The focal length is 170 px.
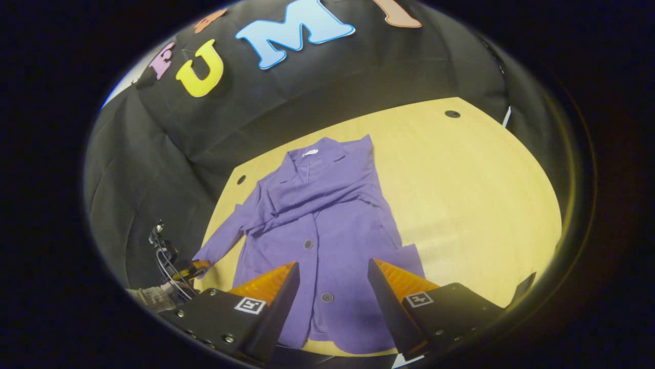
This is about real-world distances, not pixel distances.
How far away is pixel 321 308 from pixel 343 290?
0.056m

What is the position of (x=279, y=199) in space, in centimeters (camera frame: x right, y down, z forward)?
(-12.0, 2.9, 38.8)

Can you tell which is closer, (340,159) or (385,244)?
(385,244)

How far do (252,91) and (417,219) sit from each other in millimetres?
679

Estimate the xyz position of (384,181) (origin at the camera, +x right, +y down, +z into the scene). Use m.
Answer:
(0.119, -0.017, 0.336)

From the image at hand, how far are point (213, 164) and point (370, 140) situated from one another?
0.801 meters

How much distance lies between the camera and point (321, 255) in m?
0.274

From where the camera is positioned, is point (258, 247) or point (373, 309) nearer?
point (373, 309)

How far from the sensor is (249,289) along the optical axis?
0.283ft

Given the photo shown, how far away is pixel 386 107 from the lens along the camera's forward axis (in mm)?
525

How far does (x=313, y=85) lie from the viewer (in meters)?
0.455

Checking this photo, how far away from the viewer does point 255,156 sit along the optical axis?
0.760 m

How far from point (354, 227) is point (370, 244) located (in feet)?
0.161

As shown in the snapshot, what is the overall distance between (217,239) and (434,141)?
73.4 cm

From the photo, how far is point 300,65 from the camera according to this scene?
0.385m

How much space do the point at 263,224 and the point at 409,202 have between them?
0.346 m

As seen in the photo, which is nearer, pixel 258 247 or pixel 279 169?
pixel 258 247

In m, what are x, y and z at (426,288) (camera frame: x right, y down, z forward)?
(0.065, 0.075, 0.075)

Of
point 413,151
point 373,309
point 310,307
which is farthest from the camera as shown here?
point 413,151

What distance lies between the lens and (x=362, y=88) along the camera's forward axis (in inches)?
18.17

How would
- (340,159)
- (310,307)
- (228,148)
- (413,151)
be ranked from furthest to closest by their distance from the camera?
(228,148) > (340,159) > (413,151) > (310,307)

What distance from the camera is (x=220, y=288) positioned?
1.030 ft

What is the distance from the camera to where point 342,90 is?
0.472m
